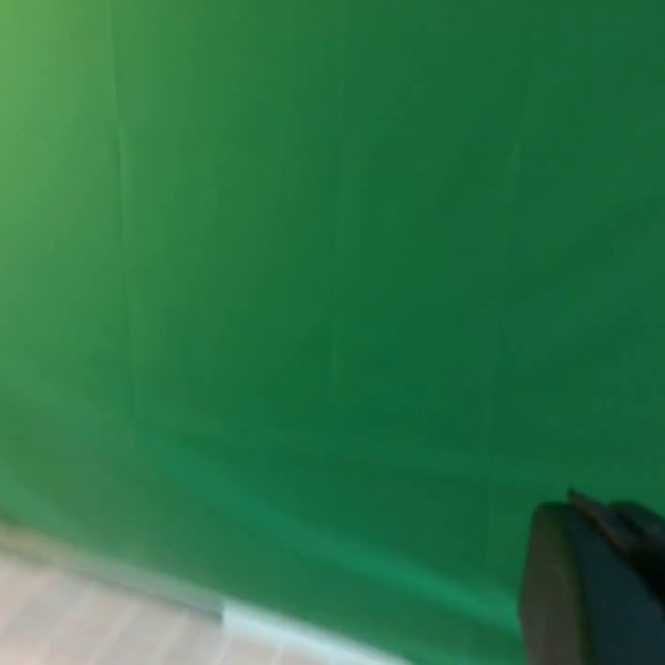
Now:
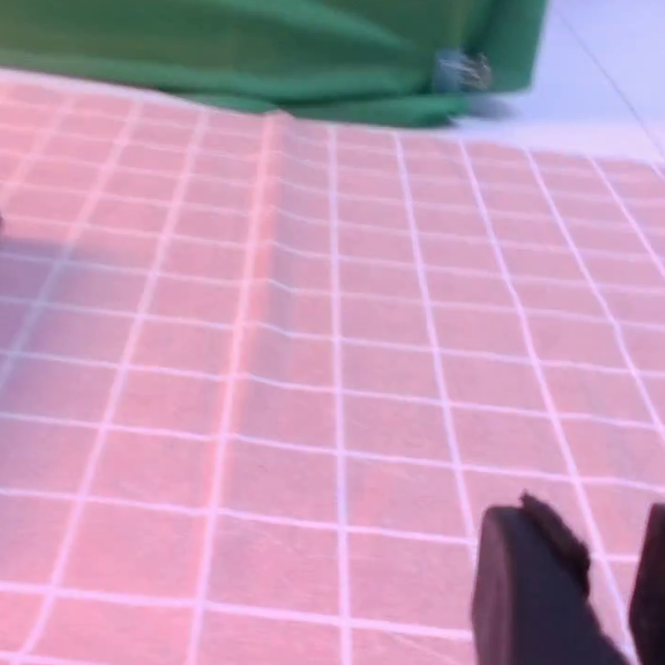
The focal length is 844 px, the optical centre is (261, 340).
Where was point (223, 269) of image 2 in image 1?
out of view
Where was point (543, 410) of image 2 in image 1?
out of view
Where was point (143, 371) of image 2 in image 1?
out of view
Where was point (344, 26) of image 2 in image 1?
hidden
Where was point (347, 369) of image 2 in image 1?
out of view
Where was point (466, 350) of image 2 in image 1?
out of view
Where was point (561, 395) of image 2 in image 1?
out of view
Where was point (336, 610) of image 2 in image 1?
out of view
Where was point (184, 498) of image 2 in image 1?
out of view
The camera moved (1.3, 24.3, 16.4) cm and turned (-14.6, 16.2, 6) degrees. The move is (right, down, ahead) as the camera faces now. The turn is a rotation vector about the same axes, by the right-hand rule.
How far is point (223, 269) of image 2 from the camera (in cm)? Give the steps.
In image 1: out of view, so can't triangulate
Depth ≈ 44.5 cm
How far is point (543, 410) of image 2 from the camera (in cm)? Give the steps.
In image 1: out of view, so can't triangulate
Depth ≈ 37.6 cm
